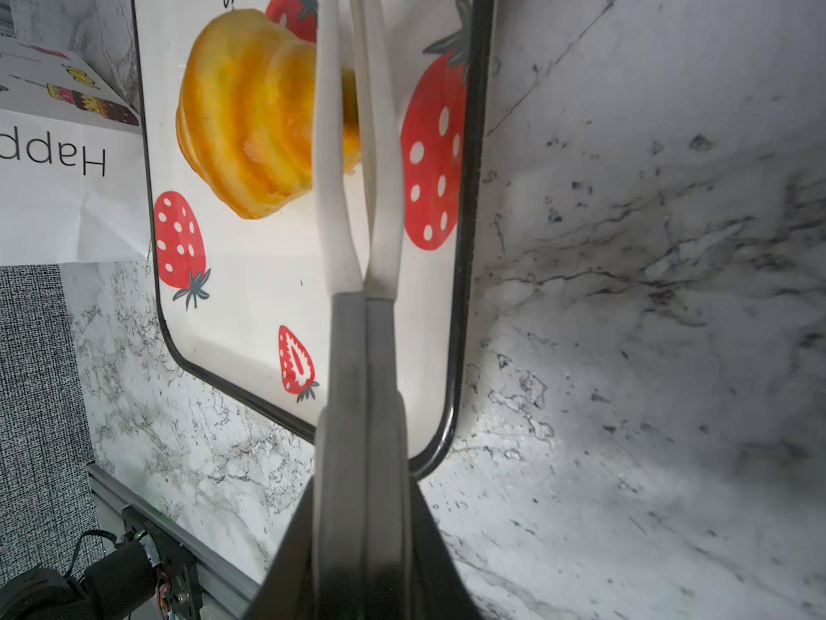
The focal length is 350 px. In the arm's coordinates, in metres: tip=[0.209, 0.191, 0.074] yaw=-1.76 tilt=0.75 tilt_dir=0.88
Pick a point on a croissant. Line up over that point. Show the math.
Croissant: pixel (245, 97)
Going straight down, the gripper lands at: (479, 417)
Error right in the image: about -0.070 m
Error up in the image: about 0.115 m
Image right, in the arm's axes = (cos(yaw), sin(yaw)) = (cos(-1.76), sin(-1.76)) = (-0.188, -0.982)
Image up, in the arm's axes = (-sin(yaw), cos(yaw)) = (0.982, -0.188)
Move = error right * image right + error up * image up = -0.070 * (-0.188, -0.982) + 0.115 * (0.982, -0.188) = (0.126, 0.047) m
Goal = tip + move = (0.209, 0.191) + (0.126, 0.047) = (0.335, 0.238) m
Length of the move = sqrt(0.126^2 + 0.047^2) = 0.134 m
Lined up already (within 0.02 m)? 0.134 >= 0.02, so no
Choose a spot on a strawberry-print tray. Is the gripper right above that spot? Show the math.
Strawberry-print tray: pixel (242, 287)
Going straight down, the gripper lands at: (479, 417)
Error right in the image: about -0.162 m
Error up in the image: about 0.040 m
Image right, in the arm's axes = (cos(yaw), sin(yaw)) = (cos(-1.76), sin(-1.76)) = (-0.188, -0.982)
Image up, in the arm's axes = (-sin(yaw), cos(yaw)) = (0.982, -0.188)
Move = error right * image right + error up * image up = -0.162 * (-0.188, -0.982) + 0.040 * (0.982, -0.188) = (0.070, 0.152) m
Goal = tip + move = (0.209, 0.191) + (0.070, 0.152) = (0.279, 0.343) m
Length of the move = sqrt(0.070^2 + 0.152^2) = 0.167 m
Lined up (within 0.02 m)? 0.167 >= 0.02, so no
